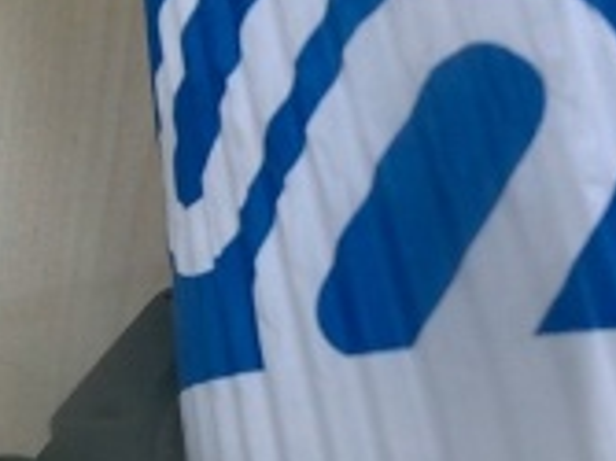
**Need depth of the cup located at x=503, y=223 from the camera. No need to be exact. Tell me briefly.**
About 0.05 metres.

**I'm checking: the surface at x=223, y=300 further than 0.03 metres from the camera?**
yes

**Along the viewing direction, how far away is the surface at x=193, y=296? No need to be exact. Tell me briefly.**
Roughly 0.07 metres from the viewpoint.

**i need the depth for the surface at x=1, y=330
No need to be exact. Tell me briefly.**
I'd estimate 0.17 metres.

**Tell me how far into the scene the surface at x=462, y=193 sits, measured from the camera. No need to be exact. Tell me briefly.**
Roughly 0.05 metres from the viewpoint.

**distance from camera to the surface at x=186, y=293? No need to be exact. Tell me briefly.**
About 0.07 metres from the camera.

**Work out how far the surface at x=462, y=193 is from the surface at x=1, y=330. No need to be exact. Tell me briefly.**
The distance is about 0.14 metres.

